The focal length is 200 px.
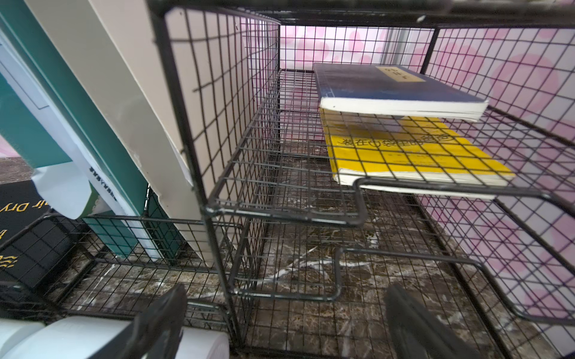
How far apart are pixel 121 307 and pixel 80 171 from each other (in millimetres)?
123

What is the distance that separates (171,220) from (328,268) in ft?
0.546

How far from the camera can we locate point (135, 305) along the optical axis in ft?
0.628

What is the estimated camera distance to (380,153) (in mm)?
175

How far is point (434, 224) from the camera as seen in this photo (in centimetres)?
27.2

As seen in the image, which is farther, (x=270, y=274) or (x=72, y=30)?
(x=270, y=274)

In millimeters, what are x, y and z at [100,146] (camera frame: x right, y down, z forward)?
(-129, -22, 141)

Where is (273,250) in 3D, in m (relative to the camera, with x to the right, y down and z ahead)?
(-0.014, 0.078, 0.239)

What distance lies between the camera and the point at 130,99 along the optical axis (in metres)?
0.125

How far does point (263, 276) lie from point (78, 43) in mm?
214

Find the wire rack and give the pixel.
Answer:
(218, 211)

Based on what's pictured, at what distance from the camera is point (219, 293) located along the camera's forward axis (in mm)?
202

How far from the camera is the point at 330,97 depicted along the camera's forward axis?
16.2cm

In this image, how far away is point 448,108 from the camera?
157mm

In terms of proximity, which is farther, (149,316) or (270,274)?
(270,274)

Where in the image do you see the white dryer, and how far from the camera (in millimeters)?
(69,336), 120 millimeters

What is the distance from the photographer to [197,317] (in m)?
0.180

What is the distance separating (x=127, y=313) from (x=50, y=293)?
8.3cm

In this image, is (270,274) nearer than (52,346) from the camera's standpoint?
No
